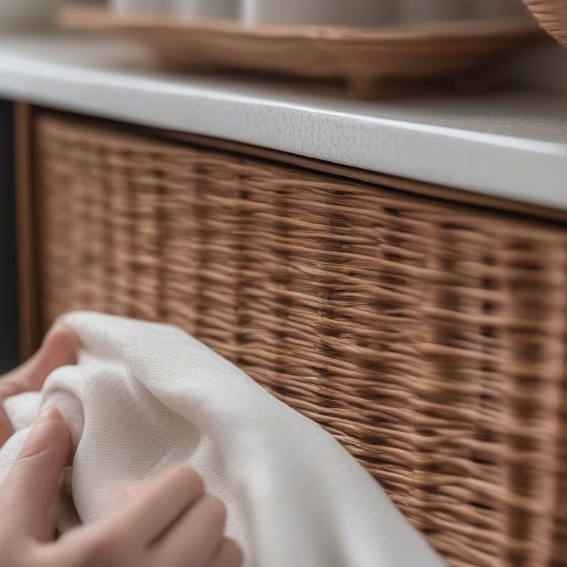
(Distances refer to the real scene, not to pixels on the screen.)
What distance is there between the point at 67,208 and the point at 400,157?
32 cm

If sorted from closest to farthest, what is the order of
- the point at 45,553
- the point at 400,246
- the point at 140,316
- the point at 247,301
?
1. the point at 45,553
2. the point at 400,246
3. the point at 247,301
4. the point at 140,316

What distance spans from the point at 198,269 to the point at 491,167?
8.1 inches

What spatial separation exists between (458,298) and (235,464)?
0.10 m

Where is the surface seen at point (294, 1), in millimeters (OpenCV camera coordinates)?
(6, -156, 545)

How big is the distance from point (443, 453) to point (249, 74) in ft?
0.93

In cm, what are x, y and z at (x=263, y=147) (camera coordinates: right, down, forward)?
(-1, -6, 45)

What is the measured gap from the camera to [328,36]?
457 millimetres

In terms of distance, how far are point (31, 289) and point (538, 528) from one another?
0.44m

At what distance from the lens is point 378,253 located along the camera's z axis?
1.28 ft

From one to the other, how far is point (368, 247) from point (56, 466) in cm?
15

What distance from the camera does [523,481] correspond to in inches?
13.7

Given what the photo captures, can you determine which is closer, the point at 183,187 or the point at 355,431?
the point at 355,431

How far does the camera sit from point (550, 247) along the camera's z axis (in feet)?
1.06

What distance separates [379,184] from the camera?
1.27 feet

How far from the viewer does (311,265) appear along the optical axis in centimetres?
42

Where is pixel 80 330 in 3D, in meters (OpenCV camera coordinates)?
(-0.09, 0.02, 0.45)

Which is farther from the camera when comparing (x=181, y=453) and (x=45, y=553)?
(x=181, y=453)

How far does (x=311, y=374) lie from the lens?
434 millimetres

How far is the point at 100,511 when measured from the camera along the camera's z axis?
1.17 ft

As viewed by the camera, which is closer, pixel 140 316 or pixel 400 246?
pixel 400 246

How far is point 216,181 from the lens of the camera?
48cm

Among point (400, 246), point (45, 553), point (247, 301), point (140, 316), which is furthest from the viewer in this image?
point (140, 316)
